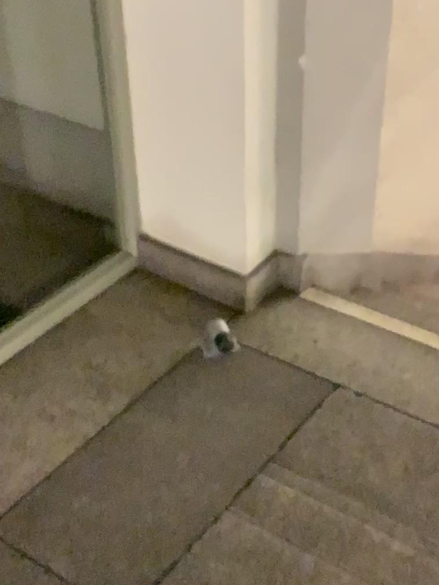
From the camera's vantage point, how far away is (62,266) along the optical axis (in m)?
2.60

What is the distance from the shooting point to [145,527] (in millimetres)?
1842

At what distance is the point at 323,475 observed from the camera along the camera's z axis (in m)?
1.94

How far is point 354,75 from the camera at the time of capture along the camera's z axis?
2419 millimetres

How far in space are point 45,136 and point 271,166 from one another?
2.78 feet

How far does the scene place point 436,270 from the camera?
347 cm

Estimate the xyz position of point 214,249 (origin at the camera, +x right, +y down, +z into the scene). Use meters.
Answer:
(-0.01, -0.11, 2.39)

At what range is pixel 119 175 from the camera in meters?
2.43

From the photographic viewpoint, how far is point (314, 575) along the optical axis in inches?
68.3

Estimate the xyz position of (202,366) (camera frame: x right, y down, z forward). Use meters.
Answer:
(-0.04, 0.18, 2.25)

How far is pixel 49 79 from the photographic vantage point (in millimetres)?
2654

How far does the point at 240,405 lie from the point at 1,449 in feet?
1.76

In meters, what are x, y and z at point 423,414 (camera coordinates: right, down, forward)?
(0.46, 0.27, 2.09)

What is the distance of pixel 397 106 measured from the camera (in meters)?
2.87
